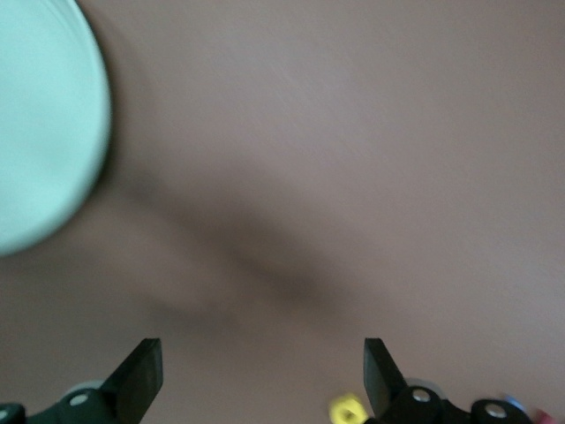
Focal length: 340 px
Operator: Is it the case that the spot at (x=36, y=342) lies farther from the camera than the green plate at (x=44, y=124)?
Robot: Yes
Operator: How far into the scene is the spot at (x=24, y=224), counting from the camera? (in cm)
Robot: 21.6 centimeters
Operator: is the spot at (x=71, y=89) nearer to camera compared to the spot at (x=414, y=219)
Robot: Yes
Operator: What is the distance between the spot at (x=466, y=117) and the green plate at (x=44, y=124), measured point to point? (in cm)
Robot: 27.9 centimeters
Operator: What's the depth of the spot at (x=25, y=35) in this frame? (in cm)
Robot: 20.6 centimeters
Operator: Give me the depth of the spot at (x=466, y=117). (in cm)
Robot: 23.5 centimeters
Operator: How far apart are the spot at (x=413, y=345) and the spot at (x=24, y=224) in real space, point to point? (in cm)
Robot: 28.9 centimeters
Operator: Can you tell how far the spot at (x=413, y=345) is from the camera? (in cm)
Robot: 26.8 centimeters
